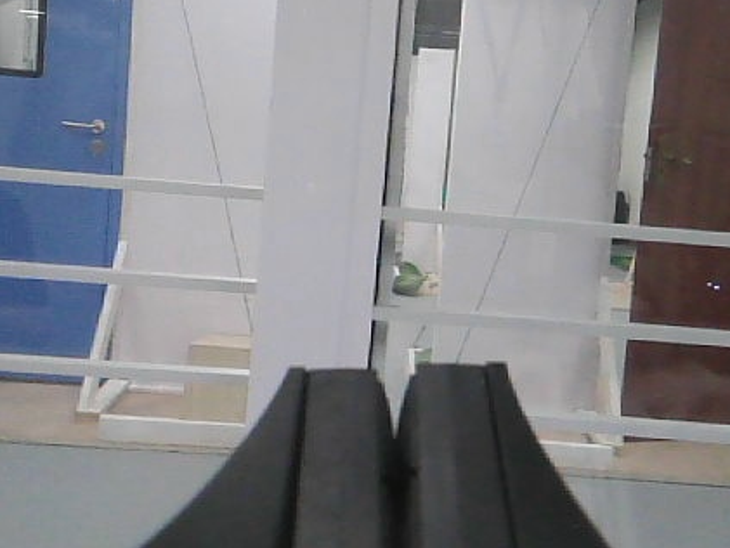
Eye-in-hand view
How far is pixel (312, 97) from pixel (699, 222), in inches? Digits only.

10.3

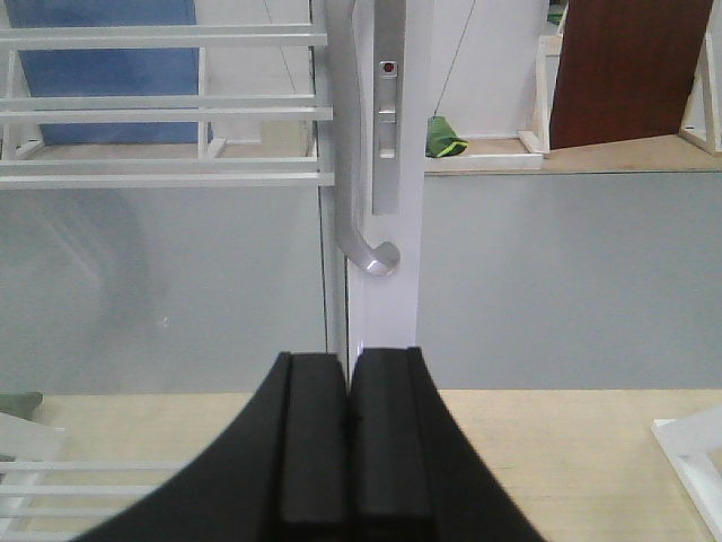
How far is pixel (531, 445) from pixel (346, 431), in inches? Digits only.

49.7

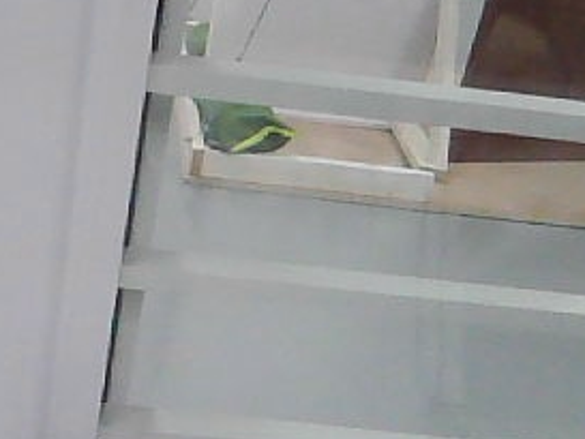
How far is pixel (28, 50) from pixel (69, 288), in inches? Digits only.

3.2

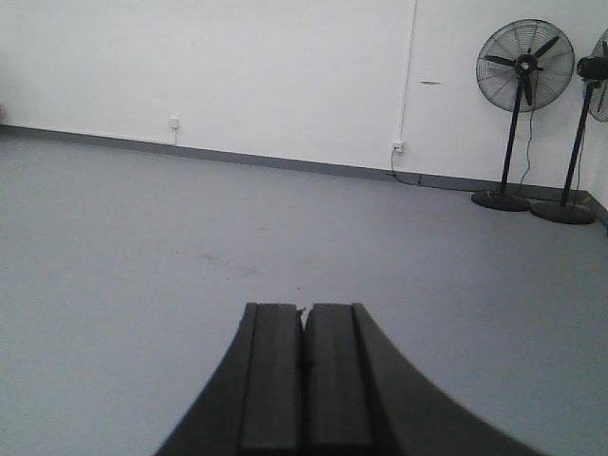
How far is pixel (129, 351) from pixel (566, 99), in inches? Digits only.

127.1

